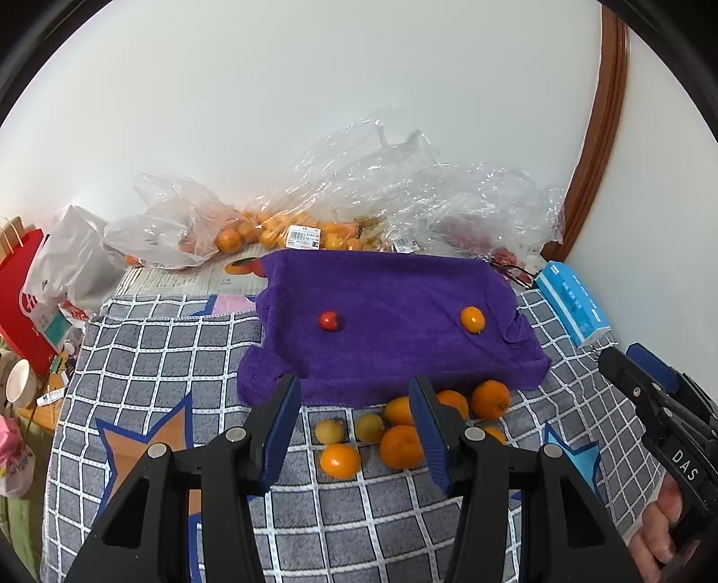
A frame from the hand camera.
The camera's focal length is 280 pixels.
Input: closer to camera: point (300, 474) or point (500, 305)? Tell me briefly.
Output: Going with point (300, 474).
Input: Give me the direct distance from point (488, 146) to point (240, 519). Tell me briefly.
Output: About 0.604 metres.
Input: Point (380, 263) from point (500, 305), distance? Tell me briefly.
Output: Best guess: 0.190 metres.
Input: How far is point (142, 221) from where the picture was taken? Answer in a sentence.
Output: Its depth is about 0.237 metres.
